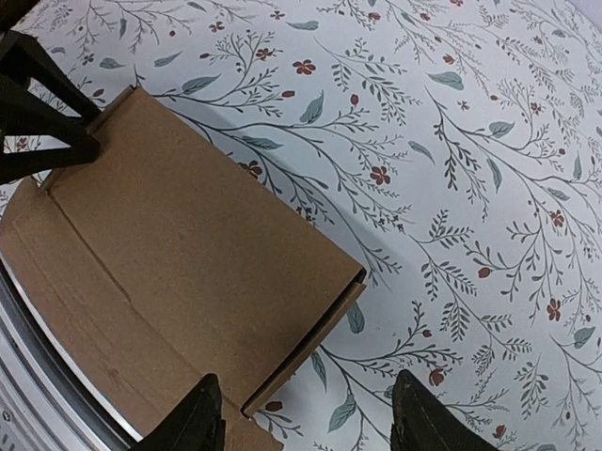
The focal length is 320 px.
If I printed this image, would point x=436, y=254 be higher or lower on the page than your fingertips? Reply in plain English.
In the image, point x=436, y=254 appears higher than the fingertips.
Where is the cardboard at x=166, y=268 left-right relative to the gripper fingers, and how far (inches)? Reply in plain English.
Centering the tool tip on the cardboard at x=166, y=268 calls for a sideways translation of 2.7 inches to the left.
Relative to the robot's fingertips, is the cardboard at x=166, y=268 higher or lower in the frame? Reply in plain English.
In the frame, the cardboard at x=166, y=268 appears higher than the robot's fingertips.
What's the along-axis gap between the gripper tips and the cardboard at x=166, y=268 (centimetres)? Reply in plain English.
Measured along the approach axis, the fingertips are short of the cardboard at x=166, y=268 by 6.1 centimetres.
